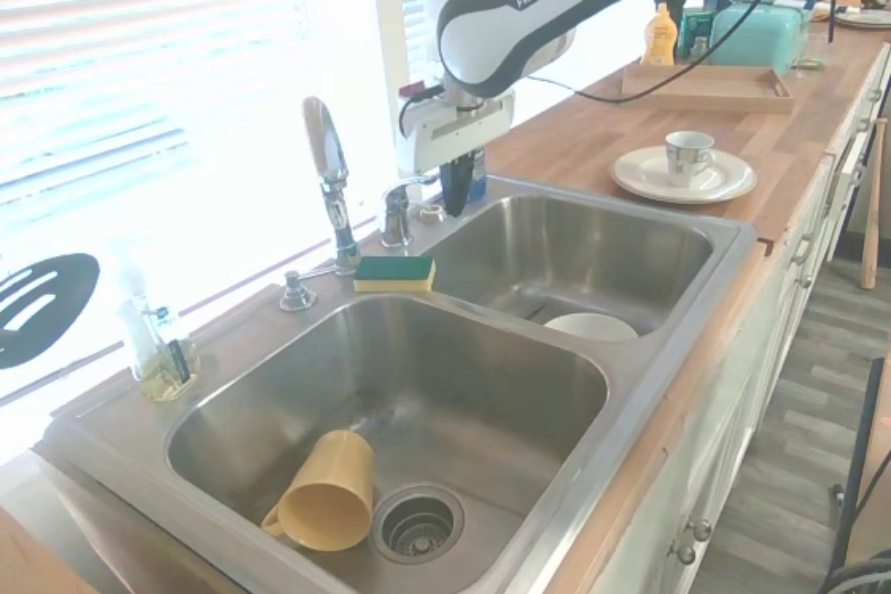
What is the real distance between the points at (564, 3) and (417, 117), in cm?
23.9
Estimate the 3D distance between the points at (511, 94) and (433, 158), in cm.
15.2
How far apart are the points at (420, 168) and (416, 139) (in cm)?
4.0
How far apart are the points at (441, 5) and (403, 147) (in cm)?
16.2
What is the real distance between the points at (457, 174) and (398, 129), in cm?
12.1
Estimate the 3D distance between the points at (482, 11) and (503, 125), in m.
0.284
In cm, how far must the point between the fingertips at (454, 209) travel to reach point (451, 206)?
1.5
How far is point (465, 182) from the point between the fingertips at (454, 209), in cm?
4.7
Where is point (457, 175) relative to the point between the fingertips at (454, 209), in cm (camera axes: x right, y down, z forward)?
0.9, -3.8, -4.9
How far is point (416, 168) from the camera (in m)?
0.759
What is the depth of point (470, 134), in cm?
81.5
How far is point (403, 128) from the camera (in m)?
0.732
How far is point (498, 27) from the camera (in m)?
0.584
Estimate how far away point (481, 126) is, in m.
0.827
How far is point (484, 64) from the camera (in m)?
0.604
